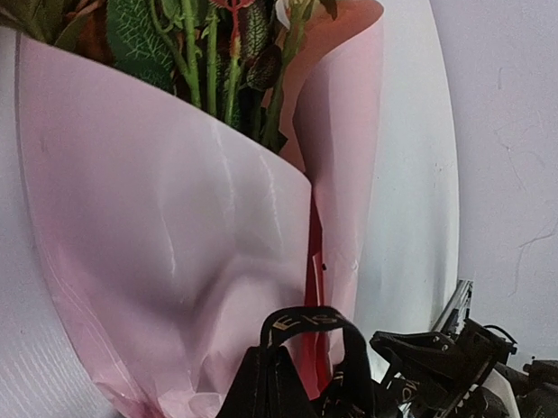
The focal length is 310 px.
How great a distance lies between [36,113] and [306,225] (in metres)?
0.106

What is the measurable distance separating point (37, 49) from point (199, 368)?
0.127m

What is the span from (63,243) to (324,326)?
9.8cm

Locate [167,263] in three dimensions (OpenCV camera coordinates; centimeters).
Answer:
(-3.6, 1.8, 9.4)

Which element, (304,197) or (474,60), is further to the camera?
(474,60)

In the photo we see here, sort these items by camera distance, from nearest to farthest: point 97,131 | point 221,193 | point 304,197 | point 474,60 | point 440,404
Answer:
point 97,131 → point 221,193 → point 304,197 → point 440,404 → point 474,60

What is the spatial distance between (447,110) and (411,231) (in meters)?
0.288

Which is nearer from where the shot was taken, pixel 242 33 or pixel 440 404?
pixel 242 33

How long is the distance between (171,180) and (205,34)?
0.069m

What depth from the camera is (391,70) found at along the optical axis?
32.3cm

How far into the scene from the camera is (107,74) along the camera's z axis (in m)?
0.070

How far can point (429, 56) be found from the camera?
43.6 cm

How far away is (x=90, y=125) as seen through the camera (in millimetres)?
74

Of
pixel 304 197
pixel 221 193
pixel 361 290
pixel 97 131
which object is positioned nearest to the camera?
pixel 97 131

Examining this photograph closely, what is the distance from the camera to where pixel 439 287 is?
497 mm

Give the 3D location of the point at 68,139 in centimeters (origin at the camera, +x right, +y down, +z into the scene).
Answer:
(-6.2, -2.0, 7.4)

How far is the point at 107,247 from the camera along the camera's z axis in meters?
0.089

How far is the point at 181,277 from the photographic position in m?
0.097

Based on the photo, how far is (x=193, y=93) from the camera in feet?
0.380

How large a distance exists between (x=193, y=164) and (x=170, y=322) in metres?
0.058

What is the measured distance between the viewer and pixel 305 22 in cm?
13.6

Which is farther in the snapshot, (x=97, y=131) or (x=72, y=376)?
(x=72, y=376)

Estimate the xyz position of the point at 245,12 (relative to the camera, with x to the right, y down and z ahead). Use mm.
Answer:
(-14, -85, 114)
